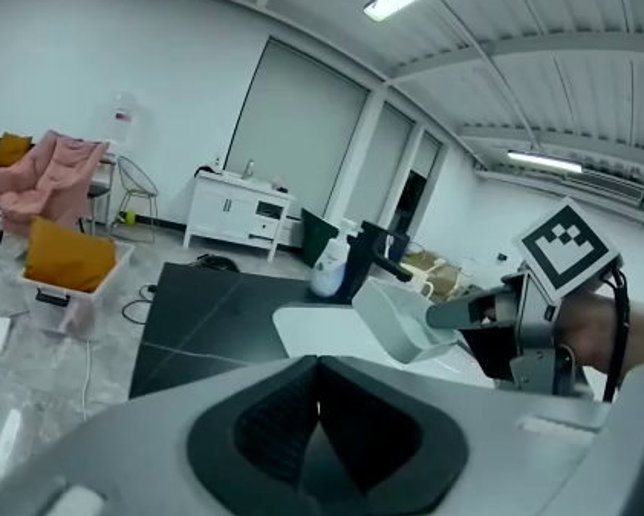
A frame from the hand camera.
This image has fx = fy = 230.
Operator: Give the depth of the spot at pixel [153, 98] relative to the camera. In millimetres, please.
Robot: Roughly 1779 millimetres.
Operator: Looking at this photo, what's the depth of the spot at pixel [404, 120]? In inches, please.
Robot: Around 131.2 inches.
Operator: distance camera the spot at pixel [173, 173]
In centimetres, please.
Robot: I'd say 219.5 centimetres.
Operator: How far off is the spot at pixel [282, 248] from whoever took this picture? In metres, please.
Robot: It's 3.096 metres away.
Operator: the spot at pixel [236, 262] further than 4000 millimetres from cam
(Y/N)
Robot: N
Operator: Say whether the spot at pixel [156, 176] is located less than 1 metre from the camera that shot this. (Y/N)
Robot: N
